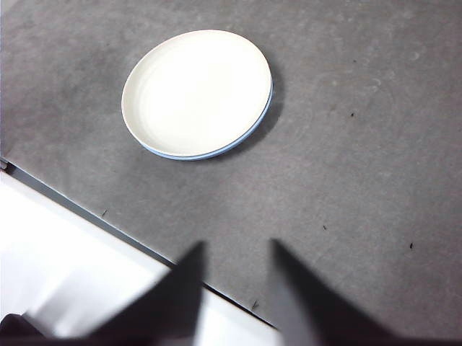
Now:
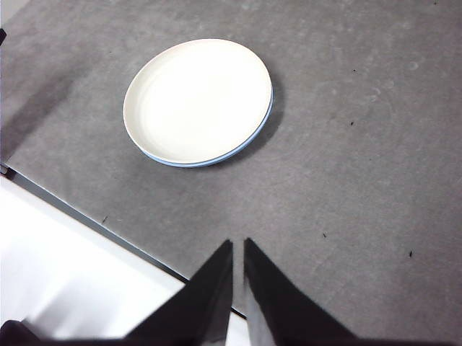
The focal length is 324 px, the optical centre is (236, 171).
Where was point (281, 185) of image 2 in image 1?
[281, 178]
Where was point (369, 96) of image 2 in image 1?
[370, 87]
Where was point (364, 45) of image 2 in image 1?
[364, 35]
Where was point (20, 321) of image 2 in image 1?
[21, 314]
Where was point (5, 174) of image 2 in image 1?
[4, 169]
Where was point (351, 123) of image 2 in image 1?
[352, 114]
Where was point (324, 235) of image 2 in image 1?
[324, 227]
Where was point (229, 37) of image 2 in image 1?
[228, 28]
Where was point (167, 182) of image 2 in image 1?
[166, 176]
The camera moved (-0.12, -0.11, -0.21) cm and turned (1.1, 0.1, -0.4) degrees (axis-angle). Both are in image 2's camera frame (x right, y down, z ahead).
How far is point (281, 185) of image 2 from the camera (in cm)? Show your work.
Same point in image 1: (281, 178)
Lens distortion: small
With the camera's turn undone = (281, 178) rotated by (-1.1, -0.1, 0.4) degrees = (280, 185)
Disparity in x = 280 − 281 = -1 px, too small to triangulate
Estimated depth ≈ 38.0 cm
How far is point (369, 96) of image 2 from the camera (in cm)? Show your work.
Same point in image 1: (370, 87)
Lens distortion: small
With the camera's turn undone = (370, 87) rotated by (-1.1, -0.1, 0.4) degrees = (369, 95)
Disparity in y = 95 − 96 = -1 px, too small to triangulate
Estimated depth ≈ 41.3 cm
